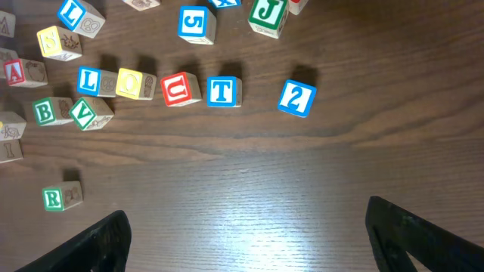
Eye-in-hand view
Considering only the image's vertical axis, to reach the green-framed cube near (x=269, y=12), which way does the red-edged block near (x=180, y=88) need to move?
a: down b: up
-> b: up
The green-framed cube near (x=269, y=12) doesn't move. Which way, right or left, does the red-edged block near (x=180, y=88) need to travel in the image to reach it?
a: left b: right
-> b: right
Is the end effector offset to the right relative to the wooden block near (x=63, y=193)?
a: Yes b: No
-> a: Yes
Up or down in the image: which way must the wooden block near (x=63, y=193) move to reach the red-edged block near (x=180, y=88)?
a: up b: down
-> a: up
